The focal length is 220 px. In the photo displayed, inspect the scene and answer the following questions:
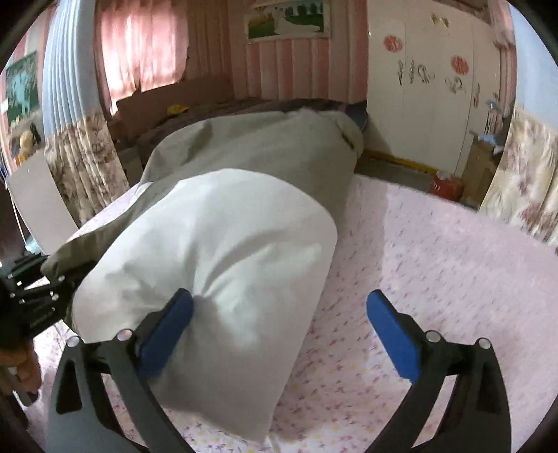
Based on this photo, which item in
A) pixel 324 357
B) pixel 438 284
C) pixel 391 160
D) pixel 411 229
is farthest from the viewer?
pixel 391 160

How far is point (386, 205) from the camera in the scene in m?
0.294

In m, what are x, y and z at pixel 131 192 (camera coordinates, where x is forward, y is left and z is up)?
(0.381, 0.323, 0.080)

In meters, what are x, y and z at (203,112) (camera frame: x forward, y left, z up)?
(2.050, 0.853, 1.306)

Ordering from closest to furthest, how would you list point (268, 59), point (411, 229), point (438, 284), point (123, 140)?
point (438, 284)
point (411, 229)
point (123, 140)
point (268, 59)

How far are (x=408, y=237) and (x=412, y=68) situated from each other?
92.65 inches

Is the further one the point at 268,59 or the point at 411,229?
the point at 268,59

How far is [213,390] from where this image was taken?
0.274 feet

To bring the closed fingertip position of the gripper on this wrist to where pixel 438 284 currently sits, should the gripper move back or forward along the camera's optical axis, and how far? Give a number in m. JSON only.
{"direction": "forward", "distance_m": 0.053}

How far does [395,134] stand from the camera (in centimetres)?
196.7

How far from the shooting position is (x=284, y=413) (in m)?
0.107

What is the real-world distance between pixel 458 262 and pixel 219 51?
3887 mm

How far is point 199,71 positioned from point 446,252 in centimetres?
347.9

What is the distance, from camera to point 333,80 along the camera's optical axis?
2357 mm

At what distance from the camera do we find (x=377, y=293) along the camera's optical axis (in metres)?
0.100

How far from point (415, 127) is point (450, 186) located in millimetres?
866

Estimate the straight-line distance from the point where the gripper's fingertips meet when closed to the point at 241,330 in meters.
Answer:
0.039

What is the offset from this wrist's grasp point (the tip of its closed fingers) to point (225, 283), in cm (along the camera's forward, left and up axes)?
(-1.3, 3.2, 0.6)

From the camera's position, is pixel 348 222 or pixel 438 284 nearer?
pixel 438 284

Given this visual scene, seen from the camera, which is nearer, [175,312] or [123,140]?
[175,312]

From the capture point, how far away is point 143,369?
0.052m

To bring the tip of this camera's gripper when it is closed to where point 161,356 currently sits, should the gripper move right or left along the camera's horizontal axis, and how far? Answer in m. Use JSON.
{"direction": "left", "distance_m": 0.049}

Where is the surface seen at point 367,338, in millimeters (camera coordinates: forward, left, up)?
(149, -72, -90)

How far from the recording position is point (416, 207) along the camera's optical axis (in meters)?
0.289

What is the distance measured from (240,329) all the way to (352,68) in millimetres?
3121

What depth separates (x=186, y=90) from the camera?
7.352 feet

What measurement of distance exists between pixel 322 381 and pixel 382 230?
0.640 feet
